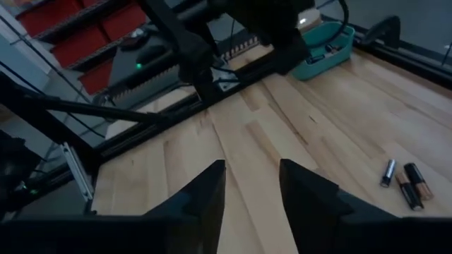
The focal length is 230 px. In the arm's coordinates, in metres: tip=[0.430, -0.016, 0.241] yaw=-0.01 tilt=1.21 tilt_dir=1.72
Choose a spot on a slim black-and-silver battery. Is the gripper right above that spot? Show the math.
Slim black-and-silver battery: at (386, 177)
Where the gripper would land: below the picture
Offset right in the picture: about 0.121 m
Offset up in the picture: about 0.117 m
Picture right, in the arm's axes = (cos(yaw), sin(yaw)) = (cos(-0.01), sin(-0.01)) = (1.000, -0.010)
Picture up, in the arm's axes = (-sin(yaw), cos(yaw)) = (0.010, 1.000)
Move = offset right * picture right + offset up * picture up = 0.121 * (1.000, -0.010) + 0.117 * (0.010, 1.000) = (0.122, 0.116) m
Goal = tip + move = (0.430, -0.016) + (0.122, 0.116) = (0.552, 0.100) m
Distance to move = sqrt(0.122^2 + 0.116^2) = 0.168 m
Lined up (within 0.02 m)? 0.168 >= 0.02, so no
